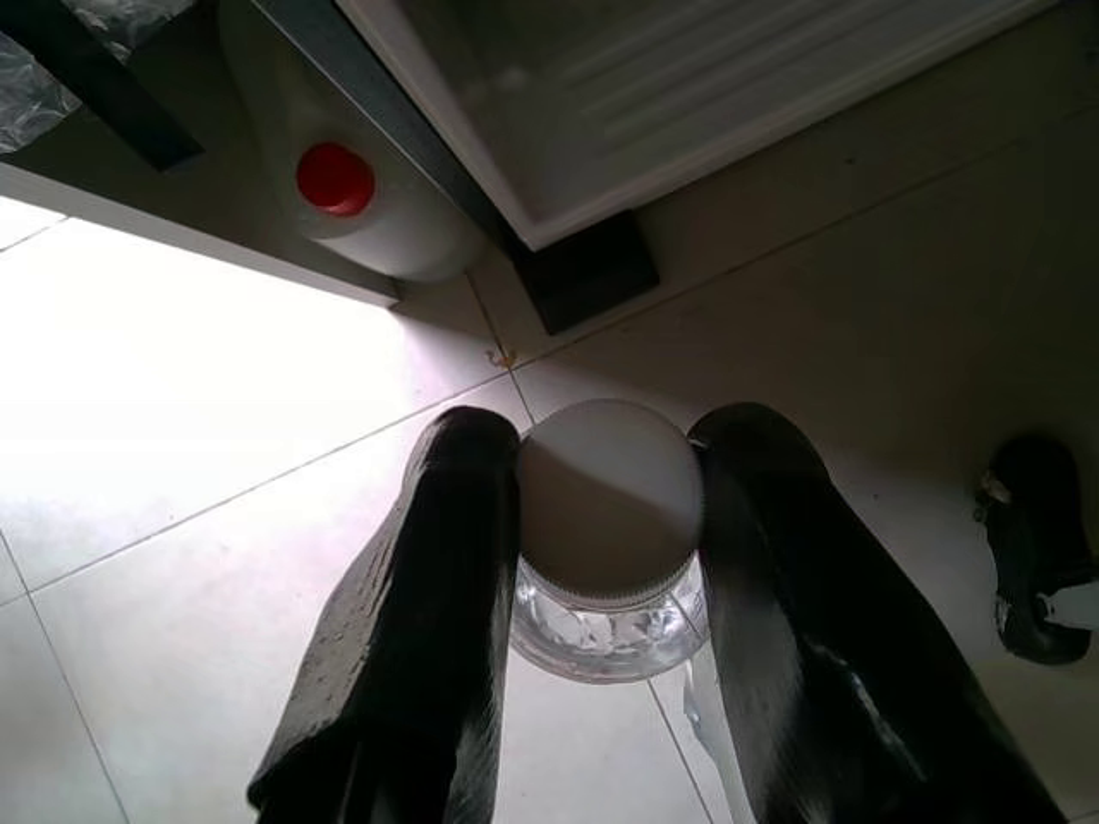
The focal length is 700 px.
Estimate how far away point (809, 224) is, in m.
0.609
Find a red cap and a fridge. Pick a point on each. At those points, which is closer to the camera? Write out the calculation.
Red cap: at (337, 177), depth ≈ 41.6 cm
Fridge: at (687, 88), depth ≈ 51.9 cm
Comparison: 41.6 < 51.9
Answer: red cap
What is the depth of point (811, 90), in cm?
51.6
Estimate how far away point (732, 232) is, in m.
0.618
